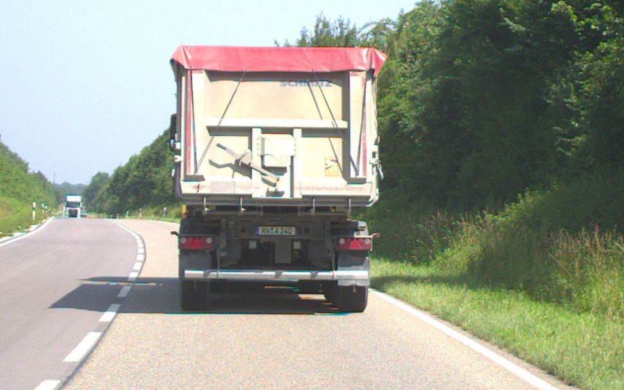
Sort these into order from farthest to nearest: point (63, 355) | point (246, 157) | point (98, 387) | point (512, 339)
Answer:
point (246, 157), point (512, 339), point (63, 355), point (98, 387)

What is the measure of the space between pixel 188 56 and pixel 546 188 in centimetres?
2307

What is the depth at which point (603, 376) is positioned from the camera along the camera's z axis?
690 inches

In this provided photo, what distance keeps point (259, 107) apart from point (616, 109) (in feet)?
51.1

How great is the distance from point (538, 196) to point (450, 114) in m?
14.6

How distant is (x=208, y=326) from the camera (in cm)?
2452

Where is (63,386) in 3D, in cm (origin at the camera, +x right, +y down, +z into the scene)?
(-194, 149, 1717)

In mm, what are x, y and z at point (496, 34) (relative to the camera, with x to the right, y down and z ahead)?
(4166, -3596, 49689)

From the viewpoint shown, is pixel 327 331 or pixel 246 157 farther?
pixel 246 157

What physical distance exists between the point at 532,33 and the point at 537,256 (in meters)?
14.9

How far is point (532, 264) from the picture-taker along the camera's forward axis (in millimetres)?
35265

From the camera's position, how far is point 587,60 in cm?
4588

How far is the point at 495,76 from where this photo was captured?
49090mm

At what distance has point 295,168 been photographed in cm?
2664

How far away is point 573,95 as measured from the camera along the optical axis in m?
44.3

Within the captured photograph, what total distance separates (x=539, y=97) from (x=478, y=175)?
13162mm

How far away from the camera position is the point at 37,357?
20.0 m

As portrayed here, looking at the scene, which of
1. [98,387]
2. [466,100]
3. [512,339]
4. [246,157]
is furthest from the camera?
[466,100]

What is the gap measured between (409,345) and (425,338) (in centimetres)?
105

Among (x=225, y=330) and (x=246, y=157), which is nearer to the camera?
(x=225, y=330)

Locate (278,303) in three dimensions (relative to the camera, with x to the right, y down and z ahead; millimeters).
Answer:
(-454, 1464, 29879)

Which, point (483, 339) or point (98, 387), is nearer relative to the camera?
point (98, 387)

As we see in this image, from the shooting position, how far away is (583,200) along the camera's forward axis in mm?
38548
